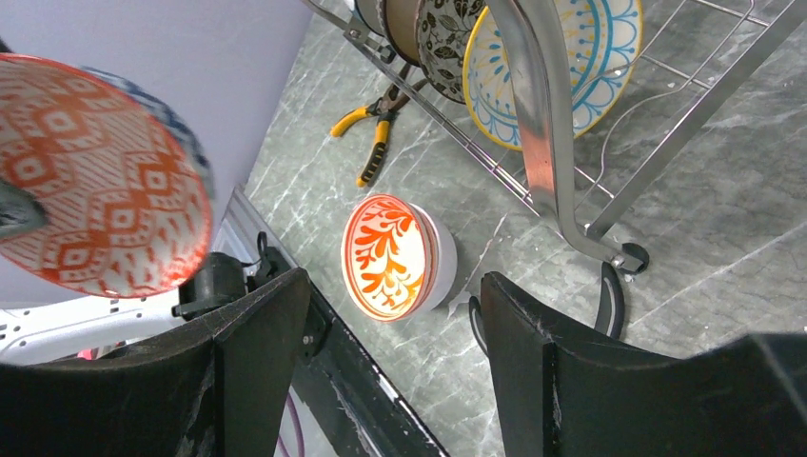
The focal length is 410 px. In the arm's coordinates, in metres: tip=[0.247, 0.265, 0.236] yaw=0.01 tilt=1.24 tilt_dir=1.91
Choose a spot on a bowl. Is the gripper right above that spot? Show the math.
Bowl: at (90, 154)
Going straight down, the gripper lands at: (606, 304)
Gap right in the picture: about -0.094 m
Gap up in the picture: about 0.050 m
Picture right, in the arm's axes = (cos(yaw), sin(yaw)) = (cos(0.01), sin(0.01)) = (1.000, 0.010)
Picture up, in the arm's axes = (-sin(yaw), cos(yaw)) = (-0.010, 1.000)
Move = gap right * picture right + gap up * picture up = -0.094 * (1.000, 0.010) + 0.050 * (-0.010, 1.000) = (-0.095, 0.049) m
Target = tip + move = (0.247, 0.265) + (-0.095, 0.049) = (0.152, 0.314) m
Distance to move = sqrt((-0.095)^2 + 0.049^2) = 0.107 m
Lined up (within 0.02 m)? 0.107 >= 0.02, so no
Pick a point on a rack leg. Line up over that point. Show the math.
Rack leg: at (788, 21)
Going straight down, the gripper lands at: (606, 304)
Gap right in the picture: about 0.127 m
Gap up in the picture: about 0.164 m
Picture right, in the arm's axes = (cos(yaw), sin(yaw)) = (cos(0.01), sin(0.01)) = (1.000, 0.010)
Picture up, in the arm's axes = (-sin(yaw), cos(yaw)) = (-0.010, 1.000)
Move = gap right * picture right + gap up * picture up = 0.127 * (1.000, 0.010) + 0.164 * (-0.010, 1.000) = (0.125, 0.165) m
Target = tip + move = (0.247, 0.265) + (0.125, 0.165) = (0.372, 0.430) m
Distance to move = sqrt(0.125^2 + 0.165^2) = 0.207 m
Lined up already (within 0.02 m)? 0.207 >= 0.02, so no
